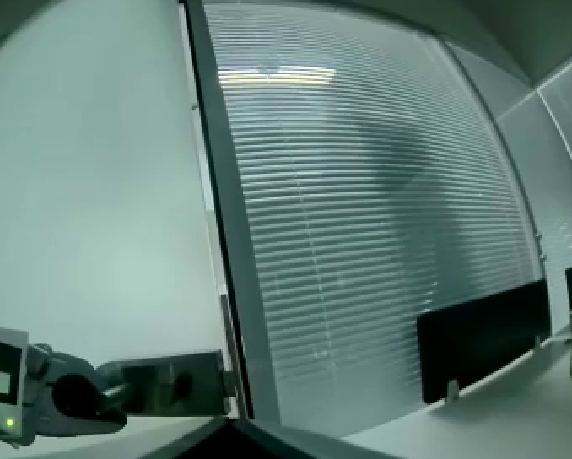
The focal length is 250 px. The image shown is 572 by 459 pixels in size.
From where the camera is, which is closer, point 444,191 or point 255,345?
point 255,345

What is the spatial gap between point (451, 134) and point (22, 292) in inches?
56.03

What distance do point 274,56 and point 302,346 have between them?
87.3cm

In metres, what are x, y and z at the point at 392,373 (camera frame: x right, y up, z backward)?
(0.283, -0.346, -0.570)

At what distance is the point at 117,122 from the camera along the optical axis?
580 mm

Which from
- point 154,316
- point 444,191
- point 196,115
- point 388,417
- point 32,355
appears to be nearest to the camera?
point 32,355

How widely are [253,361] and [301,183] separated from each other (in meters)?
0.444

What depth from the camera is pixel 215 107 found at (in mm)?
649

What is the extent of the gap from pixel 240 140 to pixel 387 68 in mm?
705

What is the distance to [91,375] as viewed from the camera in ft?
0.648

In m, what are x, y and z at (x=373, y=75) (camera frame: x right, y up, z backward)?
(0.327, 0.562, -0.900)

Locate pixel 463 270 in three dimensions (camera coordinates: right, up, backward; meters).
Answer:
(0.552, -0.103, -0.736)

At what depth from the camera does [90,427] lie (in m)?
0.163

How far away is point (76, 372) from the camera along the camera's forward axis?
183 mm

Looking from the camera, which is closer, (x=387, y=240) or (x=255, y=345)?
(x=255, y=345)

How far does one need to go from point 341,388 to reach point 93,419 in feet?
1.710

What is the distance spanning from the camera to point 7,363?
0.367 ft

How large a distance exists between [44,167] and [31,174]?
44 millimetres

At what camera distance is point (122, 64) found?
64.6 centimetres

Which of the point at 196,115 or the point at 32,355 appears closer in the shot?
the point at 32,355

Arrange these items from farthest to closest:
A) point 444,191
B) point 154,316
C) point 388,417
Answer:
1. point 444,191
2. point 388,417
3. point 154,316

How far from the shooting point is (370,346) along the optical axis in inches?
22.79

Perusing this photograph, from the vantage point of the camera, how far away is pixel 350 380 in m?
0.537
